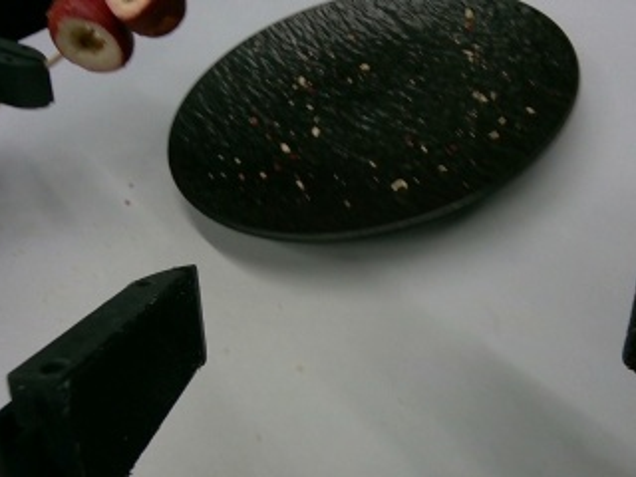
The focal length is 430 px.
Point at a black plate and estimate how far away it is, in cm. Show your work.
Pixel: (368, 116)
Opposite edges: (175, 120), (563, 120)
Apparent size = 563 - 175 = 388 px
Physical size ≈ 19.3 cm
Depth = focal length * physical size / apparent size = 430 * 19.3 / 388 = 21.4 cm
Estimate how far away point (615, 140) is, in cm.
19.4
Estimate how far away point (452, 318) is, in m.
0.156
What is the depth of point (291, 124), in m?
0.232
